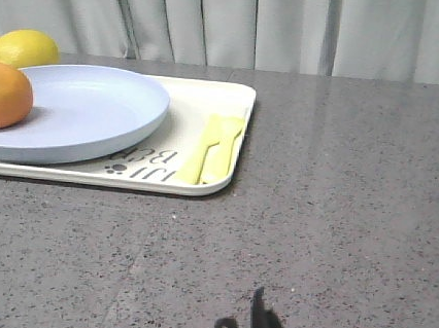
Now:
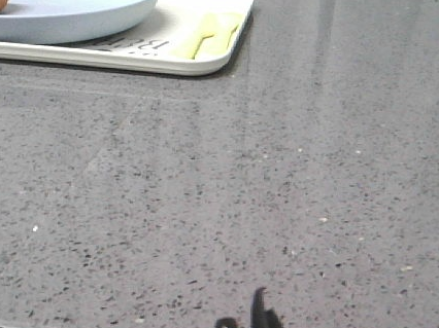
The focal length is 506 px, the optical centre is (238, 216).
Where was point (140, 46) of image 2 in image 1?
[152, 160]
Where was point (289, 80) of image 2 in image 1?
[285, 199]
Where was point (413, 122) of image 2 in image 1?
[394, 252]
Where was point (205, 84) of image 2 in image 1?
[210, 206]
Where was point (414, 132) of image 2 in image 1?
[395, 264]
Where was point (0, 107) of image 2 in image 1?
[29, 240]
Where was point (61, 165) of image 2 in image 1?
[85, 312]
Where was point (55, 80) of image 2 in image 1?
[76, 205]
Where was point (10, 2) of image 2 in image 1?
[31, 101]
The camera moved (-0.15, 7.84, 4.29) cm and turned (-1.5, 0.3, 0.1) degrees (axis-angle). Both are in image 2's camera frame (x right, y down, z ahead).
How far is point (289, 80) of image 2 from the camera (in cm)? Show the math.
In image 1: (285, 199)
Lens distortion: small
Corrected for the turn = (285, 199) rotated by (1.5, -0.3, -0.1) degrees = (282, 186)
Disparity in y = 186 - 80 = 106 px
Pixels from centre = 186 - 216 = -30 px
Depth = (focal length × move down - pixels from centre × move ahead) / disparity = (506 × 7.84 - (-30) × 4.29) / 106 = (3967.04 - (-128.7)) / 106 = 4095.74 / 106 = 38.6 cm
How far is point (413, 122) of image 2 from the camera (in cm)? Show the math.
In image 1: (394, 252)
Lens distortion: small
Corrected for the turn = (394, 252) rotated by (1.5, -0.3, -0.1) degrees = (391, 238)
Disparity in y = 238 - 122 = 116 px
Pixels from centre = 238 - 216 = 22 px
Depth = (focal length × move down - pixels from centre × move ahead) / disparity = (506 × 7.84 - 22 × 4.29) / 116 = (3967.04 - 94.38) / 116 = 3872.66 / 116 = 33.4 cm
